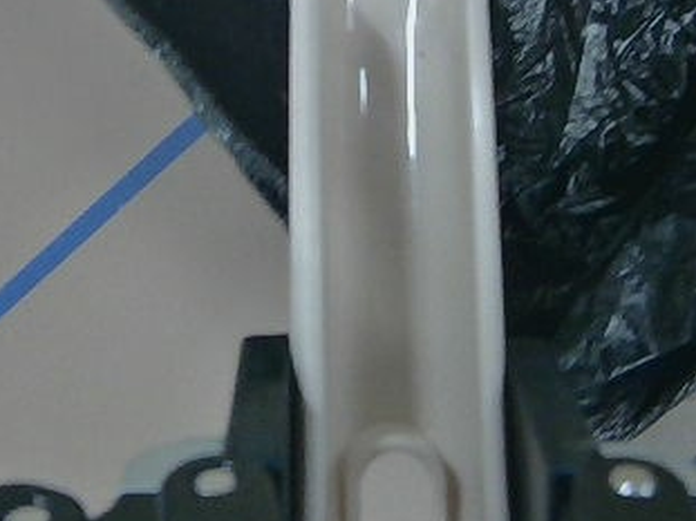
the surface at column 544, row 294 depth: 0.358 meters.
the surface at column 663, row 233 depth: 0.337 meters.
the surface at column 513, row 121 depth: 0.353 meters.
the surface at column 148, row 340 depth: 0.431 meters.
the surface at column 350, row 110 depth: 0.154 meters.
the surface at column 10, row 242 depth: 0.438 meters.
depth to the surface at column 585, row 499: 0.109 meters.
